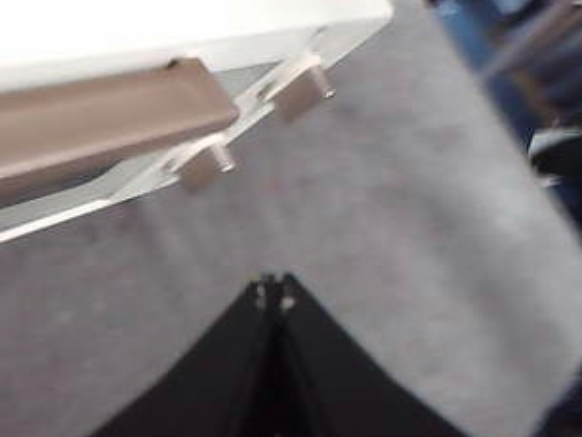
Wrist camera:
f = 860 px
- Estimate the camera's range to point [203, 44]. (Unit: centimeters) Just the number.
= 28.8
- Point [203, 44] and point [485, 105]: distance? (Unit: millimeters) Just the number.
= 714
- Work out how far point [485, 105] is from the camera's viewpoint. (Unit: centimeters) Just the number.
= 95.5
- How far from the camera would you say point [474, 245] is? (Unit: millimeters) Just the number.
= 782
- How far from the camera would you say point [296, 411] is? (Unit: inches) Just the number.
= 4.0
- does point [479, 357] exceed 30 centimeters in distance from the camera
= Yep
